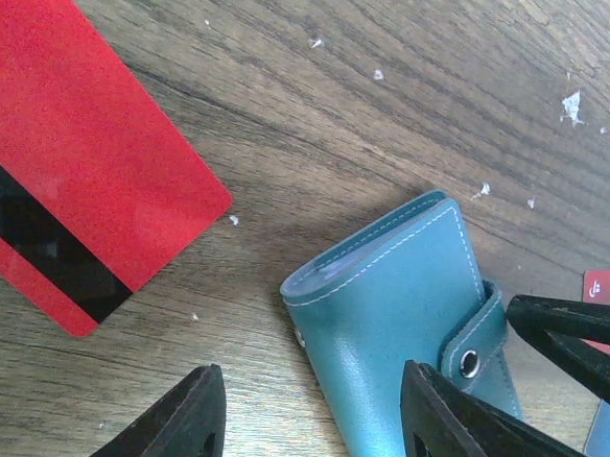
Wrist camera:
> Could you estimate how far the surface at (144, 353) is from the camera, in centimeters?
10.8
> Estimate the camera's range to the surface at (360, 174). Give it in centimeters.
14.0
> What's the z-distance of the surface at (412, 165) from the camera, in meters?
0.152
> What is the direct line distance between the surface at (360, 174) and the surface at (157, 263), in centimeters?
7.2
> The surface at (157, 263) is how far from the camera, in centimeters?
10.9
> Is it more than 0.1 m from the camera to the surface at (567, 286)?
yes
